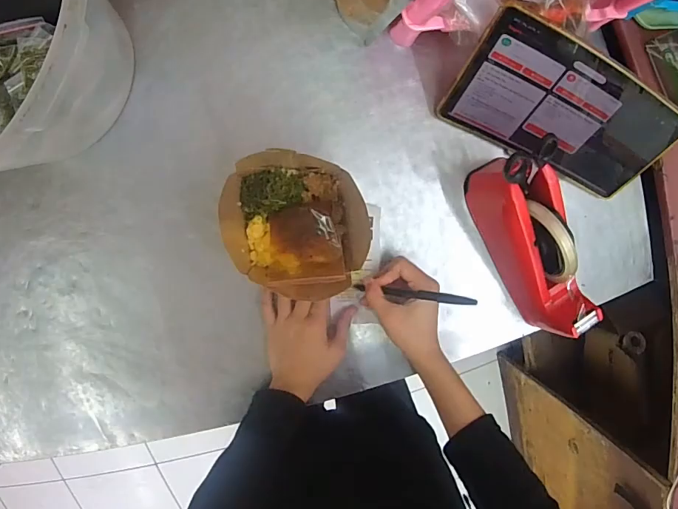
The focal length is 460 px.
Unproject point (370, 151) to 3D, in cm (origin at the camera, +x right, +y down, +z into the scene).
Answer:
(3.5, -11.1, 48.2)

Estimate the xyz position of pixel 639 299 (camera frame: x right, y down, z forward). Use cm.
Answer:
(72.6, 10.7, 91.9)

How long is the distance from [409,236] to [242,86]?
0.797 feet

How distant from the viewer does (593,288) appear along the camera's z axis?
1.753 feet

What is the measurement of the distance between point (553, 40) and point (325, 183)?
10.33 inches

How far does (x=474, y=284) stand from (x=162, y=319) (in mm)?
359

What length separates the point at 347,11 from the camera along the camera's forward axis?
0.437 metres

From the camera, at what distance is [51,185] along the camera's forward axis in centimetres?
44.5

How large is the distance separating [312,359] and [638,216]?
46.9 centimetres

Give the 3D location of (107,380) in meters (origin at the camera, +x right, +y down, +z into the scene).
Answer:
(-0.274, 0.151, 0.477)

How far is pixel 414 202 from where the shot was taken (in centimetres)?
49.2

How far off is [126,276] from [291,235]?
0.199 meters

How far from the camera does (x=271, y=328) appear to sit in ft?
1.572

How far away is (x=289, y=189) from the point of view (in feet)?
1.405

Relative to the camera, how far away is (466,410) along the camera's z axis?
423mm

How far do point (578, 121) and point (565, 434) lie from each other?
839 mm

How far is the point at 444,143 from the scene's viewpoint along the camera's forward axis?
49.0 centimetres

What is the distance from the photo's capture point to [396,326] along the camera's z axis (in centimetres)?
44.9
